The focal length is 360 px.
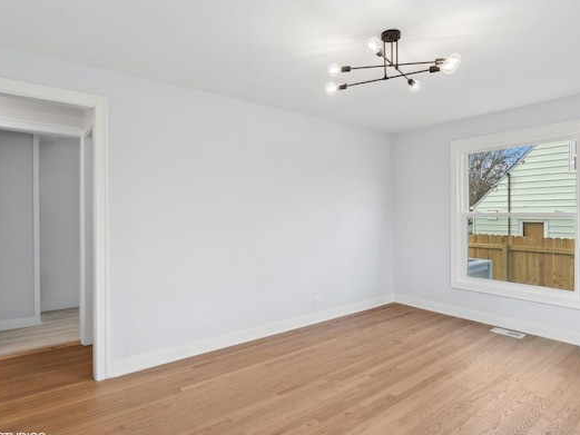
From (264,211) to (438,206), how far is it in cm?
237

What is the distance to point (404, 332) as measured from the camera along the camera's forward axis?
4020 mm

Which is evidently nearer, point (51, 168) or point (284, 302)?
point (284, 302)

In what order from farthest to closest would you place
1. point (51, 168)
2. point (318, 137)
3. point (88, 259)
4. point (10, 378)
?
point (51, 168), point (318, 137), point (88, 259), point (10, 378)

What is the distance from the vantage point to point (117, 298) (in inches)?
123

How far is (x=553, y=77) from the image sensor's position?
118 inches

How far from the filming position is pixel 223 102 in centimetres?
366

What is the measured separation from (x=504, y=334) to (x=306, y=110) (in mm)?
3293

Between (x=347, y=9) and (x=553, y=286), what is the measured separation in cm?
365

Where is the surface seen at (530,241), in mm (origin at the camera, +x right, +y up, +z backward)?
(2750, -279, -4027)

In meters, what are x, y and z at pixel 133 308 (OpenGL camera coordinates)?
(-1.33, -0.77, -3.19)

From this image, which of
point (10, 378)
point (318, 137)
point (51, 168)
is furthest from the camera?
point (51, 168)

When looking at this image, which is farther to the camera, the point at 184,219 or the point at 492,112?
the point at 492,112

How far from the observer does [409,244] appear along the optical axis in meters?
5.12

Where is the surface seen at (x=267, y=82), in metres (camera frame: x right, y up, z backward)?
(-0.20, 1.22, -3.27)

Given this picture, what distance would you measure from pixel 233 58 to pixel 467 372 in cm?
316

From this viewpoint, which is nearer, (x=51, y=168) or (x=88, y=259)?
(x=88, y=259)

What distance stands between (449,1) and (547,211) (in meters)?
2.92

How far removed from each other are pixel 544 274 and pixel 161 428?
158 inches

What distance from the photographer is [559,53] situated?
8.35 feet

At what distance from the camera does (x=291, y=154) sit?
4.18m

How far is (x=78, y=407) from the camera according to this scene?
2612mm

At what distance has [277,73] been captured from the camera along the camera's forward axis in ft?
10.0
